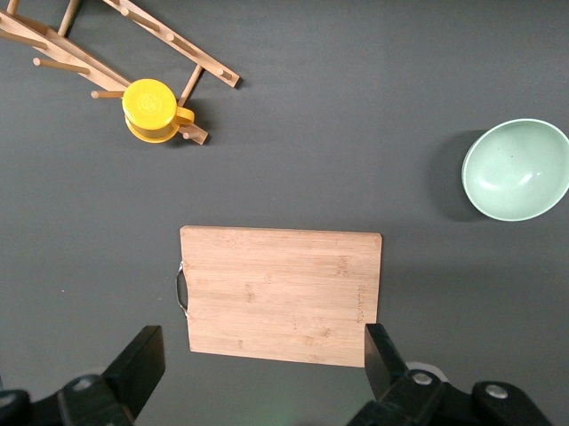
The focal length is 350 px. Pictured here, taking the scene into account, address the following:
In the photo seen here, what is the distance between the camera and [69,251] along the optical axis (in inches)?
24.92

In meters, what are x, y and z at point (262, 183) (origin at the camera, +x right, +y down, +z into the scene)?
(-0.039, -0.054, 0.553)

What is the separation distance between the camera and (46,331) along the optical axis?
68.2 centimetres

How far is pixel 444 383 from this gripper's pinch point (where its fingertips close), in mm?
84

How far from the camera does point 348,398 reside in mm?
618

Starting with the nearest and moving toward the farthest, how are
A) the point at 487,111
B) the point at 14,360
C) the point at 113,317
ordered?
the point at 487,111 → the point at 113,317 → the point at 14,360

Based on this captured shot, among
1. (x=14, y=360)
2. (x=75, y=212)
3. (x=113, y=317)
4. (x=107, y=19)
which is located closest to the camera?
(x=107, y=19)

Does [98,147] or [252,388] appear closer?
[98,147]

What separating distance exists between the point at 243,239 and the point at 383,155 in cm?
25.7

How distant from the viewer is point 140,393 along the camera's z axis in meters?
0.127

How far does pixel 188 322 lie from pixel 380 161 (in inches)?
17.15

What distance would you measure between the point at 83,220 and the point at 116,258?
0.090 meters

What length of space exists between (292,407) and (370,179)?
44.5 cm

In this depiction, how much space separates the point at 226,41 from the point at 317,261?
1.198 feet

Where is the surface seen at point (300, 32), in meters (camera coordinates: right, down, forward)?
(0.018, -0.266, 0.494)

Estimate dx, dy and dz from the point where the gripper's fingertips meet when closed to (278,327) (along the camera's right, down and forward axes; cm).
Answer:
(-0.4, 12.9, 43.0)

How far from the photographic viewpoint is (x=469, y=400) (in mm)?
101

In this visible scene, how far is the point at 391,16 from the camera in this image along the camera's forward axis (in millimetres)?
474

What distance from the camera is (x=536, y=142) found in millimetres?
461

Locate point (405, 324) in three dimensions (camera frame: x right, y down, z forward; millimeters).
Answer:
(198, 180, 573)

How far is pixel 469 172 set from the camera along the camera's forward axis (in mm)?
491

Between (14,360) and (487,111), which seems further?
(14,360)

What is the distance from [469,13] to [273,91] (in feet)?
0.939

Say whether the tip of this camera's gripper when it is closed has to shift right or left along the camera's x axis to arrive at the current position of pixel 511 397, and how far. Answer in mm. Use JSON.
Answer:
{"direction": "right", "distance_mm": 72}

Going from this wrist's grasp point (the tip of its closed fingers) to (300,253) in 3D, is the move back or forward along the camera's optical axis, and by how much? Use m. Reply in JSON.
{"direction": "forward", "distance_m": 0.393}

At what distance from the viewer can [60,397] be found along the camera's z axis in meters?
0.100

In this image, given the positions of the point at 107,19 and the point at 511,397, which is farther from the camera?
the point at 107,19
